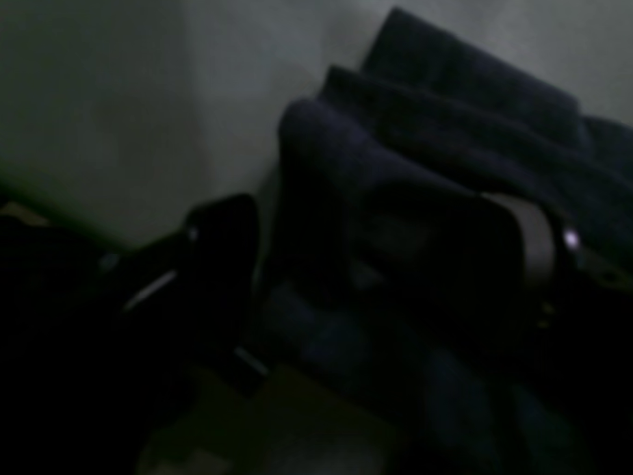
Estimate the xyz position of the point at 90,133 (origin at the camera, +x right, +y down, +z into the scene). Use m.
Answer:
(-0.083, -0.038, 0.150)

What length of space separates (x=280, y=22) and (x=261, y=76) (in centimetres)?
2.4

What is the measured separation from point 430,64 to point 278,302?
0.094 meters

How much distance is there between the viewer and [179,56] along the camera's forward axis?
0.151 metres

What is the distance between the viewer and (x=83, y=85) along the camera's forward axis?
0.498 ft

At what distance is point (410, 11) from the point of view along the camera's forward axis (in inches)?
5.83

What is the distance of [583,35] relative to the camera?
0.471 feet

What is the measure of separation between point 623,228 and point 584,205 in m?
0.015

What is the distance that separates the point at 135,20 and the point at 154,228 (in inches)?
3.18

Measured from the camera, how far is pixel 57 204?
0.491 feet

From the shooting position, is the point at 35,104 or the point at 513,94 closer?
the point at 513,94

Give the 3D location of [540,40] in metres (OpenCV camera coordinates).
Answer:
(0.094, -0.083, 0.144)

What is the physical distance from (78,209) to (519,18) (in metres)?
0.189

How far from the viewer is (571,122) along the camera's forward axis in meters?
0.116

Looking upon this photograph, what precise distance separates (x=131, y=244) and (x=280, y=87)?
0.267 feet

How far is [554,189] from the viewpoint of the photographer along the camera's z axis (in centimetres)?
11.5

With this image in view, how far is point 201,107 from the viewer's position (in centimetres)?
14.9

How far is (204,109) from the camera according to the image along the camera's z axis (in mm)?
149

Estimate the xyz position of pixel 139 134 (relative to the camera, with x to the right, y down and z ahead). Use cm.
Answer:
(-6.5, -3.9, 15.0)
